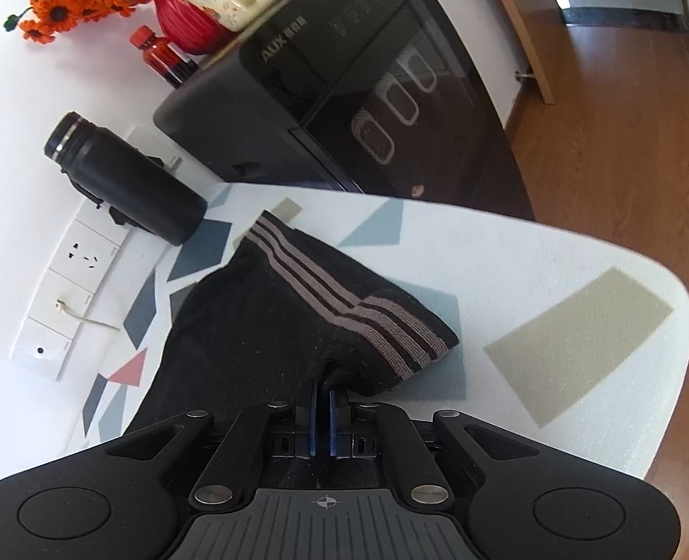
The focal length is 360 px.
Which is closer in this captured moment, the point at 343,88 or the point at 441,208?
the point at 441,208

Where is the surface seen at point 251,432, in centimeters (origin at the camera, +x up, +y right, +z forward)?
(-3.5, -2.1, 7.8)

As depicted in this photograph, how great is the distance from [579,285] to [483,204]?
414mm

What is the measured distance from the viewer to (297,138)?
1.045ft

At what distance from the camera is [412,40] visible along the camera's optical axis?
363mm

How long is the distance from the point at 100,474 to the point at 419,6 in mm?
507

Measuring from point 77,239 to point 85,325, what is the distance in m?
0.140

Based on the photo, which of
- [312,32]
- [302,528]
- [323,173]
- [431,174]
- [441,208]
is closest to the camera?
[302,528]

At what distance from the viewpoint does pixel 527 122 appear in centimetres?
117.8

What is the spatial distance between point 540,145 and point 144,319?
1.280 meters

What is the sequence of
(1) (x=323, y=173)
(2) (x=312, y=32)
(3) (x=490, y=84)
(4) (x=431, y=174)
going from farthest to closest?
(3) (x=490, y=84) → (4) (x=431, y=174) → (1) (x=323, y=173) → (2) (x=312, y=32)

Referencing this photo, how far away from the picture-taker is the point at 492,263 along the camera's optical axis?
0.192 metres

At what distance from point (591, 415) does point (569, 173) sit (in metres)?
1.141

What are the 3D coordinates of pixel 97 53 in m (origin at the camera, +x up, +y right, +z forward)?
(0.355, -0.365, 0.385)

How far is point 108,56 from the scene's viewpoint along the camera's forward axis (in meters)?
0.398

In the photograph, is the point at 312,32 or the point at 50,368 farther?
the point at 50,368

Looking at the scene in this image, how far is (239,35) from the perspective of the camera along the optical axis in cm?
30.7

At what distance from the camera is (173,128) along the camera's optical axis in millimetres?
435

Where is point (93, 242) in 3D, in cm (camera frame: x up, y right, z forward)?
(6.2, -37.6, 46.0)

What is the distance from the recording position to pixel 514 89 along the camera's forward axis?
116.4 centimetres

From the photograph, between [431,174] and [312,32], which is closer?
[312,32]

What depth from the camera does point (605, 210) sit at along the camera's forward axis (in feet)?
2.832

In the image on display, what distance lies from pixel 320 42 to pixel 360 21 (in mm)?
65
